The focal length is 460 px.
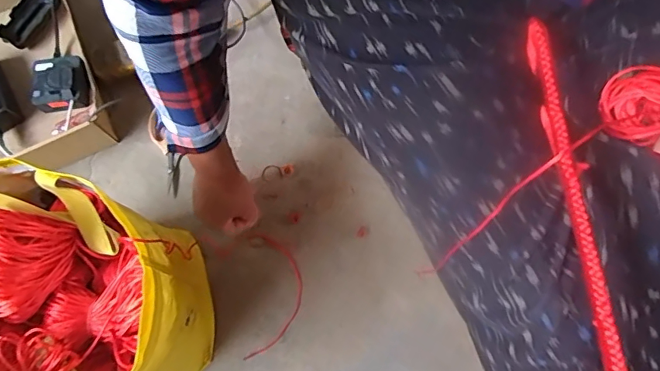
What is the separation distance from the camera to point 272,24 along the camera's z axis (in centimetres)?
76.9

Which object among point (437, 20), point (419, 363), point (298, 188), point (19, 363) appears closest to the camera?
point (437, 20)

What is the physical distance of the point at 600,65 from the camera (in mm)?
365

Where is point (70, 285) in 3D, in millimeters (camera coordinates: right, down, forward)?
(-264, 101, 481)

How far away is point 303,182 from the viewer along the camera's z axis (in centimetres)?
69.8

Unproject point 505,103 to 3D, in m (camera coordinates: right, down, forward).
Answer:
(0.138, -0.064, 0.360)

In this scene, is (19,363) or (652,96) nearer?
(652,96)

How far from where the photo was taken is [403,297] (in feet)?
2.085

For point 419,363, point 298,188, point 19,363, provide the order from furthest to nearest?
point 298,188, point 419,363, point 19,363

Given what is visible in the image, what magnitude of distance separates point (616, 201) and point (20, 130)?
0.786m

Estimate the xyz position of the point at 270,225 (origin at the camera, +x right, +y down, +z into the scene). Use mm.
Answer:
(-85, 56, 670)

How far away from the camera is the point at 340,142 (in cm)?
71.4

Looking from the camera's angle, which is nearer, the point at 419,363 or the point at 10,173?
the point at 10,173

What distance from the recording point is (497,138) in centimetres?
36.1

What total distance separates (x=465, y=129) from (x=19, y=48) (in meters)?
0.731

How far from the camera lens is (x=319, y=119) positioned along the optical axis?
0.726 metres

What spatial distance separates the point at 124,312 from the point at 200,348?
0.627 feet

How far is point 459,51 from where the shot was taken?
340 mm

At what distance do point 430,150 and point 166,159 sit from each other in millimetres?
460

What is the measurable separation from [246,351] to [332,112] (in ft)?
1.158

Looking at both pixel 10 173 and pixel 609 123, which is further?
pixel 10 173

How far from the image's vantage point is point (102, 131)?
25.80 inches

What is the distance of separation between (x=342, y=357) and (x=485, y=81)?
0.418 m
